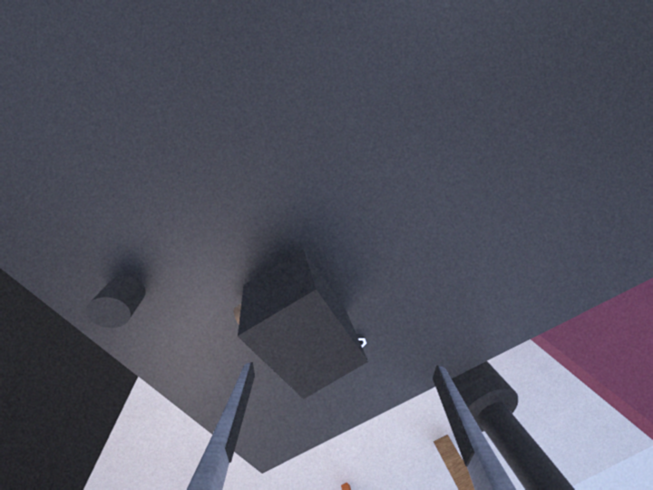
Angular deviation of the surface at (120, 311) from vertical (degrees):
90
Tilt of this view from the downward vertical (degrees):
28
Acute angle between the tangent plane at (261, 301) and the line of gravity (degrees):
0
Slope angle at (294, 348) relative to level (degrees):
0
